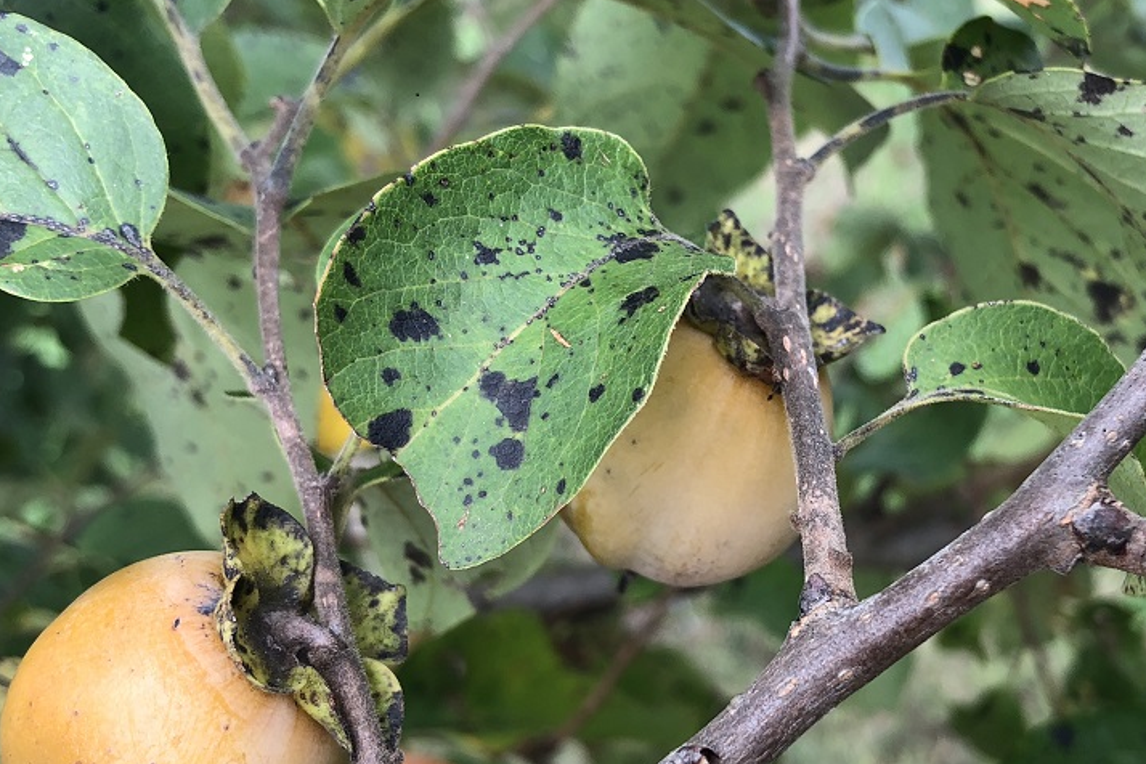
Q1. How much is the width of the spotted leaf at (503, 323)?
A1. I'd say 4.5 cm.

Q2. What's the camera's distance to the spotted leaf at (503, 323)?
A2. It's about 21.2 cm away.

